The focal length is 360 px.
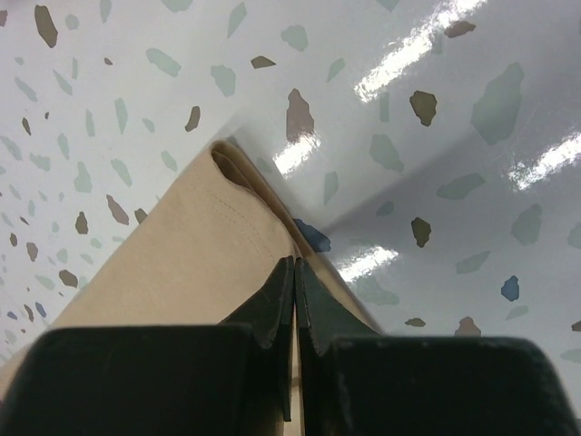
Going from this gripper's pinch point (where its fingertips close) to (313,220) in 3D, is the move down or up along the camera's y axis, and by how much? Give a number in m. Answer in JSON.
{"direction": "up", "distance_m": 0.019}

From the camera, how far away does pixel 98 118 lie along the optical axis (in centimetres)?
19.1

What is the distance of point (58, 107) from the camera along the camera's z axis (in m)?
0.200

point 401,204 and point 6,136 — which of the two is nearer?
point 401,204

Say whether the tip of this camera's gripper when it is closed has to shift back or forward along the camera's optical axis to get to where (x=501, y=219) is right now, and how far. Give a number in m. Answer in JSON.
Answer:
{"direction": "back", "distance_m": 0.018}

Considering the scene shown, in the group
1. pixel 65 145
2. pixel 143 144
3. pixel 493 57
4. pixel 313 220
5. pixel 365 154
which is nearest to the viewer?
pixel 493 57

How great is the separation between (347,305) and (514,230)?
3.12 inches

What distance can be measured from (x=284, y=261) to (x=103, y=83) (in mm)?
134

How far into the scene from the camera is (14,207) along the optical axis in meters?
0.258

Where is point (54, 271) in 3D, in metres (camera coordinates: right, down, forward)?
(-0.186, 0.036, 0.271)

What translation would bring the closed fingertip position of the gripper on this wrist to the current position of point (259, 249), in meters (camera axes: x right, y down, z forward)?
(-0.017, -0.006, 0.021)

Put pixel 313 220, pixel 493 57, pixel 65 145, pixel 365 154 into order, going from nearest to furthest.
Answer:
1. pixel 493 57
2. pixel 365 154
3. pixel 313 220
4. pixel 65 145

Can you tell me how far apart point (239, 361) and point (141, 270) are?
20.4cm

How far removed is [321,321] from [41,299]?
0.313m

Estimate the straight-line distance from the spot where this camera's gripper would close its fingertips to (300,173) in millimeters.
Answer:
40

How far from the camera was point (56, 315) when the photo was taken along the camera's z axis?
29.8 centimetres

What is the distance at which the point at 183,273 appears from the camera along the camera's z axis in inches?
8.00

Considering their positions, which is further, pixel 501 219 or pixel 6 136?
pixel 6 136

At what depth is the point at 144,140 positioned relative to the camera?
184mm

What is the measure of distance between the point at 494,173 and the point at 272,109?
0.293 ft

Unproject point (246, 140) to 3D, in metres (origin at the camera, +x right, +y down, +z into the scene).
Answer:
(-0.023, -0.037, 0.160)

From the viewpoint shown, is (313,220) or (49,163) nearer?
(313,220)

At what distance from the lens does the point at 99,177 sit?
20.9 centimetres

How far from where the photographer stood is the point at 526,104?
0.115 metres

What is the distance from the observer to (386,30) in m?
0.122

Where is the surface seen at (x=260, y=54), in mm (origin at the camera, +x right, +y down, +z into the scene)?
(-15, -68, 143)

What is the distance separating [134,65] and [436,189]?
0.148 m
